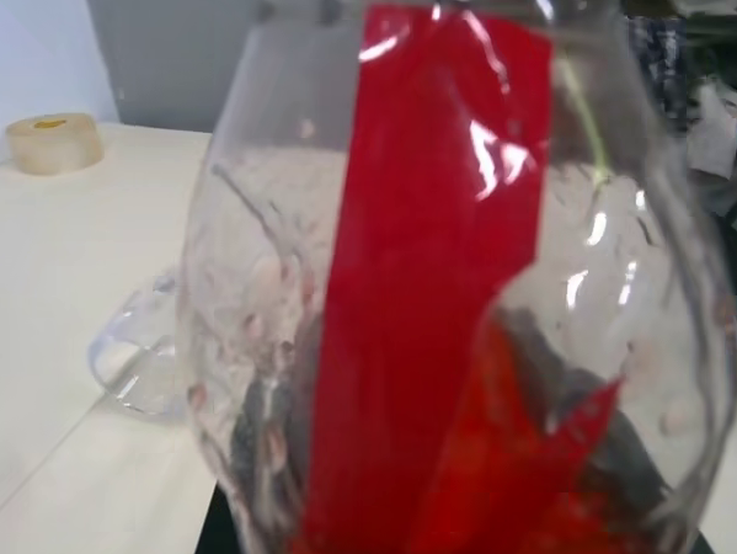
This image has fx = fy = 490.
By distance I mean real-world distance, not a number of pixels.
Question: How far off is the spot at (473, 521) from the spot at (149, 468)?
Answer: 21.3cm.

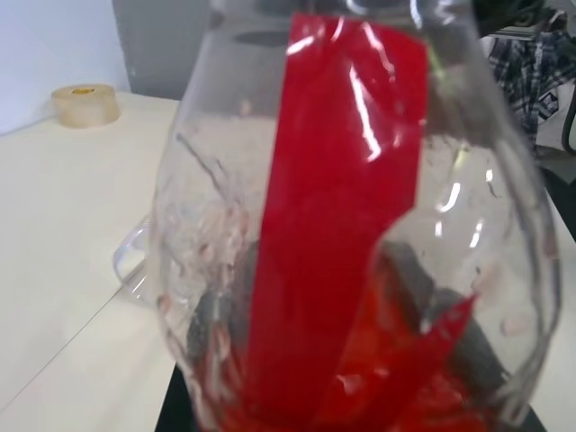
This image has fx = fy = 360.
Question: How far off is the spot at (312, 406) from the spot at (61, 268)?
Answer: 33.2cm.

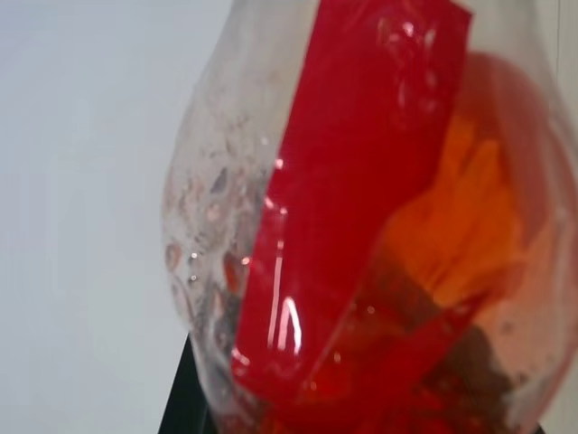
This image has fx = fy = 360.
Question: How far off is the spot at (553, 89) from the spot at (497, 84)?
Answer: 2.4cm.

